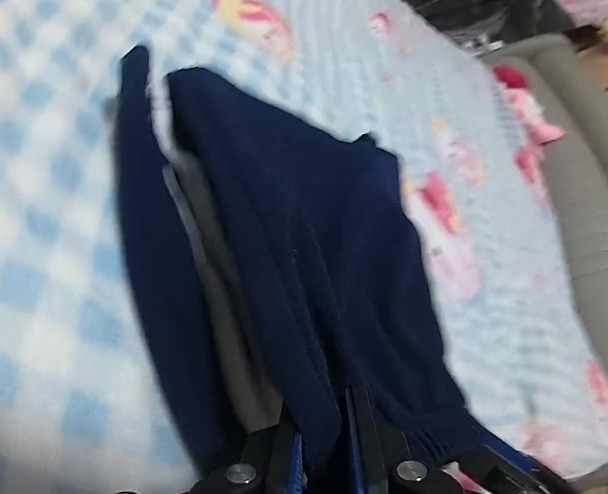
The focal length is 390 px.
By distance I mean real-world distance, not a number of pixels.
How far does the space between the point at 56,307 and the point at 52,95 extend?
9.4cm

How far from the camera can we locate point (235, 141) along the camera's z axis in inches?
6.68

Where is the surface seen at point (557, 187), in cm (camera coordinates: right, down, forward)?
(70.0, -19.1, 90.6)

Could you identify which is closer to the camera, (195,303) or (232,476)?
(232,476)

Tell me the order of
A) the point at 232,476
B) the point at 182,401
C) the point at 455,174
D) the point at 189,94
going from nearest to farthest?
the point at 232,476 < the point at 182,401 < the point at 189,94 < the point at 455,174

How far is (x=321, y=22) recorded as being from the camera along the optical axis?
0.458m

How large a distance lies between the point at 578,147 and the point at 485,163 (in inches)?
22.28

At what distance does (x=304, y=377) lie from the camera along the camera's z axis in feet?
0.349

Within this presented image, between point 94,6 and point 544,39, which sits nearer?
point 94,6

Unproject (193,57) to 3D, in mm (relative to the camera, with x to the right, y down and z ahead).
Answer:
(-70, -121, 216)

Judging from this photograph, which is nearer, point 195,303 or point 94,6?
point 195,303

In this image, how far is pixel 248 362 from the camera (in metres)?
0.130

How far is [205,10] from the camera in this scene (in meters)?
0.255

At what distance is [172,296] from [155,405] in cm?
3.9

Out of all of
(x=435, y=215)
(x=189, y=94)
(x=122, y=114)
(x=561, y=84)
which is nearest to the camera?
(x=122, y=114)

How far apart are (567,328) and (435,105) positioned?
0.515m

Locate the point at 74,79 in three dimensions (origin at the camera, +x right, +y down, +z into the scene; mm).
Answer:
(-104, -80, 143)

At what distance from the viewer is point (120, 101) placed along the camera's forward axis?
149 mm

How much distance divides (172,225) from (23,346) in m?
0.071

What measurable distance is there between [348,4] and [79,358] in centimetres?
72.8

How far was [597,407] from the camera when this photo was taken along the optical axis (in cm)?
49.2

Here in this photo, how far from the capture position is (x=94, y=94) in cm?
15.0

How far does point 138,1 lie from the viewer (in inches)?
7.70
